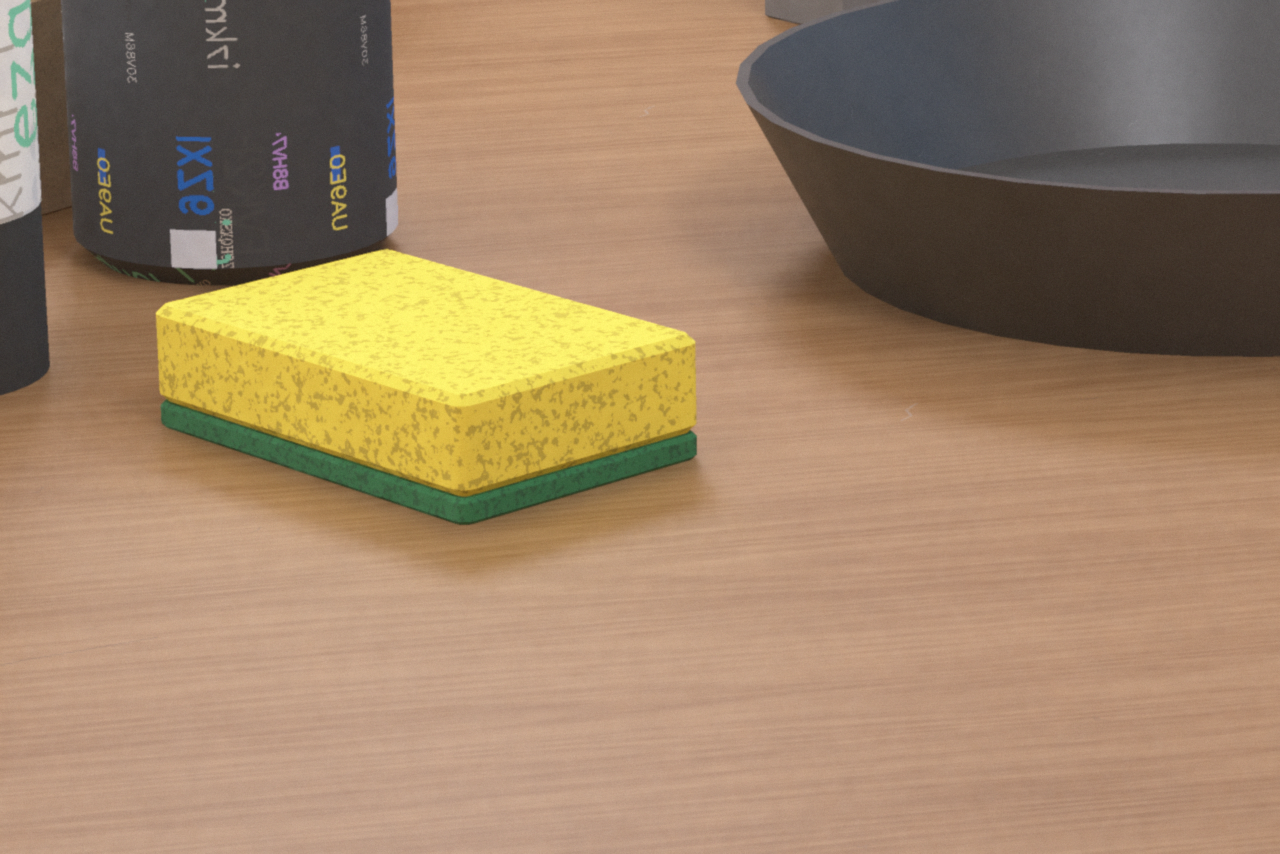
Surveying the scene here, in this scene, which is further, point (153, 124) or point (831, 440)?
point (153, 124)

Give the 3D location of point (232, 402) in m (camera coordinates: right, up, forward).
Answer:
(-0.089, 0.005, 1.143)

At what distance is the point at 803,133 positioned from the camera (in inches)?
48.38

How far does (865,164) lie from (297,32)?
0.148m

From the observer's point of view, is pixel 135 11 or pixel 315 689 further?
pixel 135 11

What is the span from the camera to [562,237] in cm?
131.7

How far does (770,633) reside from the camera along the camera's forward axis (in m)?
1.025

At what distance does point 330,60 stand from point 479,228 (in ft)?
0.259

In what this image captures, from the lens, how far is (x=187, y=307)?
1.156 m

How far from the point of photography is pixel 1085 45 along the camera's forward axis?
54.54 inches

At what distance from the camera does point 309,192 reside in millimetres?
1273

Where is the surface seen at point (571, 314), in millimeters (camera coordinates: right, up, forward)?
(-15, 25, 1144)

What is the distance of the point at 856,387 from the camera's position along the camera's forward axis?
1185mm

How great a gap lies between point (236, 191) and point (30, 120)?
8.8cm

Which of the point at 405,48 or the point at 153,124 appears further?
the point at 405,48

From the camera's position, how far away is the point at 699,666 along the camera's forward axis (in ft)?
3.304

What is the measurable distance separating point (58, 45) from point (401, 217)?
99 mm

